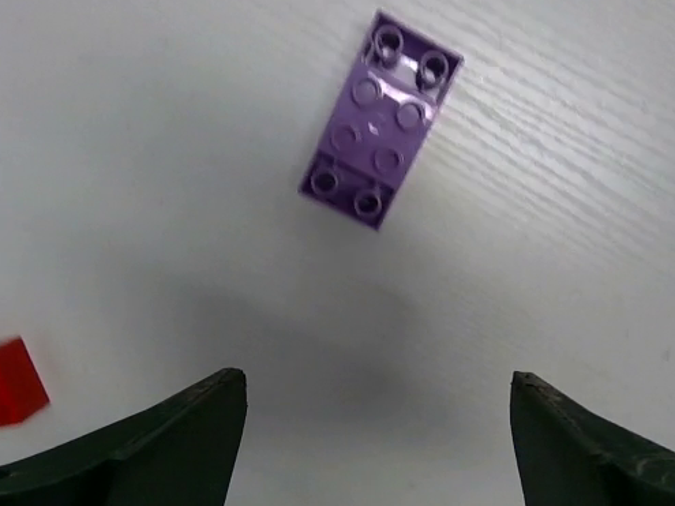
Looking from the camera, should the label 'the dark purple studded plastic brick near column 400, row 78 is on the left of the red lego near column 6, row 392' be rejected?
Yes
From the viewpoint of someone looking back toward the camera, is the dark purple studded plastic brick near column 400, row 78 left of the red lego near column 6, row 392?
Yes
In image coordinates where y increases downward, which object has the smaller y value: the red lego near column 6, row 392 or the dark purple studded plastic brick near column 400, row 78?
The dark purple studded plastic brick
